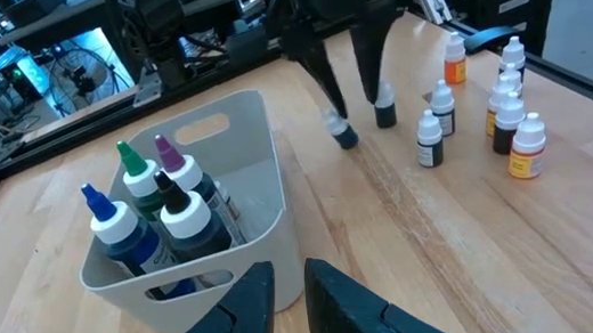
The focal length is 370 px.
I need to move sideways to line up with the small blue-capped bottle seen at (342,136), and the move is 0.074 m right.
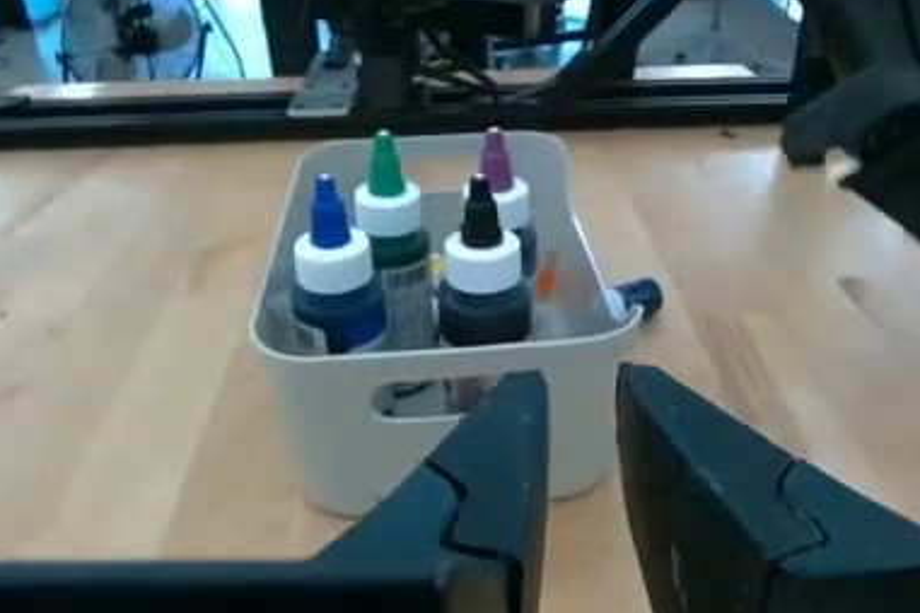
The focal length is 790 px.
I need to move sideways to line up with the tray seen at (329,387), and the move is 0.068 m left.
